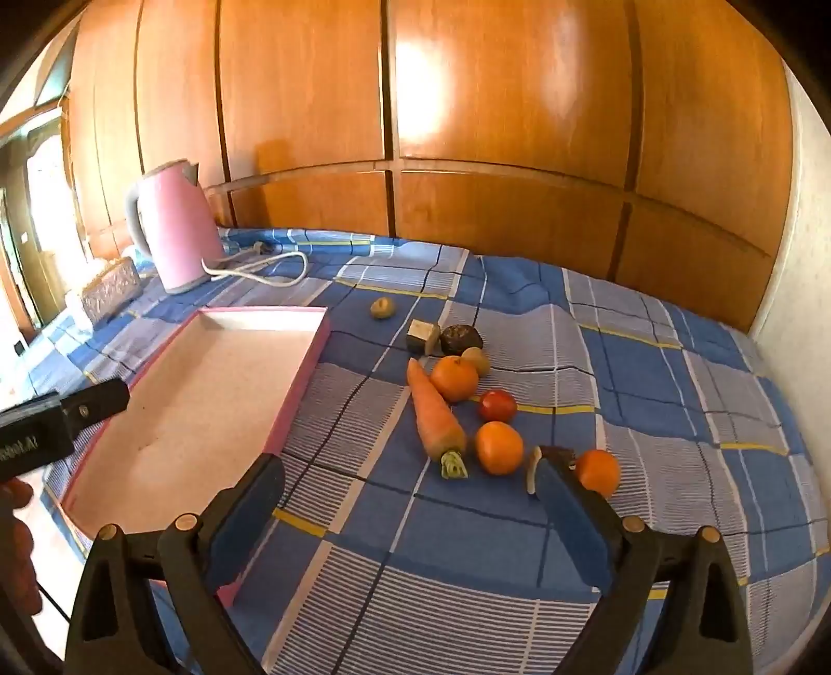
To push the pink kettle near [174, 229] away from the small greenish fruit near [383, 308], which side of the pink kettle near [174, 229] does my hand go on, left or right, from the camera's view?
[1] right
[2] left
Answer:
[1] right
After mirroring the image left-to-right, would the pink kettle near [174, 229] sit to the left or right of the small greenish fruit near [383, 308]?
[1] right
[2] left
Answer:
[1] right
